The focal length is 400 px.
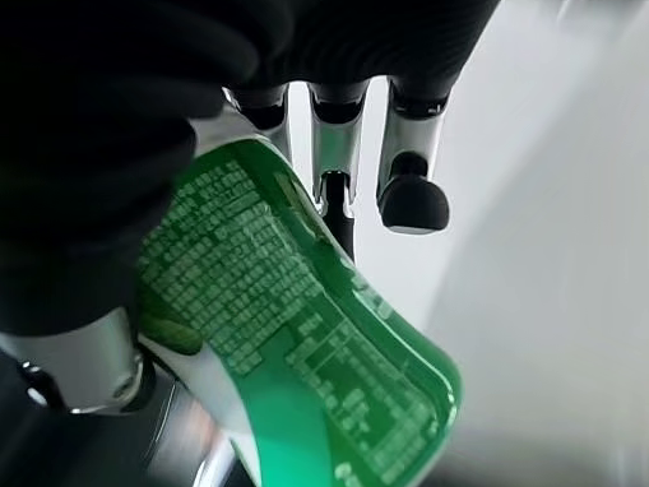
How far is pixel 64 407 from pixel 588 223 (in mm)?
560

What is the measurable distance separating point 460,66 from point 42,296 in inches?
3.52

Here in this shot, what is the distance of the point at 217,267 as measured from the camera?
95 millimetres

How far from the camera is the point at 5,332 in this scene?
64 mm

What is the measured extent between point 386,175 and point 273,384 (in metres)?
0.08

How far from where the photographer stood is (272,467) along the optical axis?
0.317ft

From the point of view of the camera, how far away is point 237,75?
2.37 inches

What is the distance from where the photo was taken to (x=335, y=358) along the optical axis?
9.6cm

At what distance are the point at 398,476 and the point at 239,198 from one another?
0.249 ft

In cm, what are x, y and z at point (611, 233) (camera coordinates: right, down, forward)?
(33.3, -1.1, 48.3)

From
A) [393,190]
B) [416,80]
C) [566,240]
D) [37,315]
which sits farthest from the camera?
[566,240]

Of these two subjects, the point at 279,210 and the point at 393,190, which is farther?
the point at 393,190

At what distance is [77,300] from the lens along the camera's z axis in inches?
2.51

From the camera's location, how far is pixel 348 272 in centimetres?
10.4

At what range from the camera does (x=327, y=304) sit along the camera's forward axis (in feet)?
0.32

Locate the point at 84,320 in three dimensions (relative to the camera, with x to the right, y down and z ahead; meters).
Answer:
(-0.042, 0.013, 0.067)

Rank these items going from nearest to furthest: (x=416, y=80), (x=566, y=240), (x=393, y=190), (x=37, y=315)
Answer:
1. (x=37, y=315)
2. (x=416, y=80)
3. (x=393, y=190)
4. (x=566, y=240)

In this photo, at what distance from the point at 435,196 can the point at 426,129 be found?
0.02 metres

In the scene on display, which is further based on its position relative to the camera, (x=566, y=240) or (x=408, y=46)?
(x=566, y=240)

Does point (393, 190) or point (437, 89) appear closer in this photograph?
point (437, 89)

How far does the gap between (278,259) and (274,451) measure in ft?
0.15

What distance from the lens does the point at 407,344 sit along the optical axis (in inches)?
4.15

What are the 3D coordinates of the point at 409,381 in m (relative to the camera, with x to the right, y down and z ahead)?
(0.021, 0.034, 0.100)
